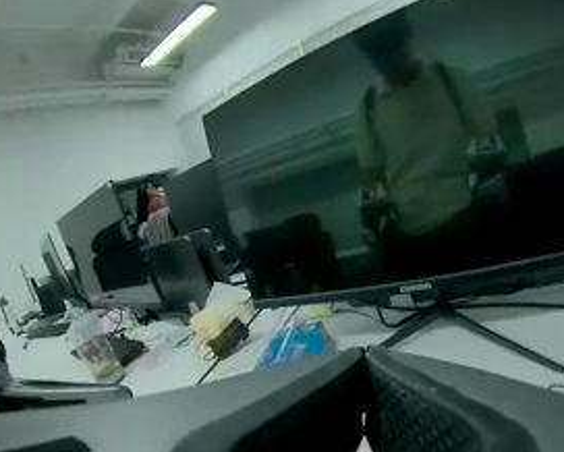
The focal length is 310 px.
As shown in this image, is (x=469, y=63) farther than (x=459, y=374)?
Yes

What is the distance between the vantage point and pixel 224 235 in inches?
44.61

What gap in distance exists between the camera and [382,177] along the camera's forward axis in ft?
1.23

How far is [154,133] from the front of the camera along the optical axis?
4.42m

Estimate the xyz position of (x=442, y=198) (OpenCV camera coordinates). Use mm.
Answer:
(188, -31, 333)

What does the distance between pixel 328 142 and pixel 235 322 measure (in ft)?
1.51

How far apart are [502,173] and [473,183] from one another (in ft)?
0.12

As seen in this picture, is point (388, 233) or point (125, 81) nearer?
point (388, 233)

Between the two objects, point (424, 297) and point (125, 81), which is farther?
point (125, 81)

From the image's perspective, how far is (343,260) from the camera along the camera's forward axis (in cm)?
43.7

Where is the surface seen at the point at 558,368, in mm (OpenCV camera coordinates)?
(293, 171, 246)

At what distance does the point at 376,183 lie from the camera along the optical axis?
382mm

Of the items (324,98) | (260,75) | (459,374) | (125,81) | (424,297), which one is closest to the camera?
(459,374)

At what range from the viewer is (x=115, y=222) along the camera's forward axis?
0.84 m

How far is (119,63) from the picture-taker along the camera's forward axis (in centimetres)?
345.7

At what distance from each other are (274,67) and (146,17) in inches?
73.87

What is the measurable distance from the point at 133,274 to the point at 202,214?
374mm

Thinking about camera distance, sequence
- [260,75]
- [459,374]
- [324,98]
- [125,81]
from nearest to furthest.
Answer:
[459,374], [324,98], [260,75], [125,81]

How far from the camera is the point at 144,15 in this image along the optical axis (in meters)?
3.39

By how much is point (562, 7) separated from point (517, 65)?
89mm

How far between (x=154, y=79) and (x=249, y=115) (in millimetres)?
4416

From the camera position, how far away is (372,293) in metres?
0.42

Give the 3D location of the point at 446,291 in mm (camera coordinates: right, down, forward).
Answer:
(262, 113, 456)
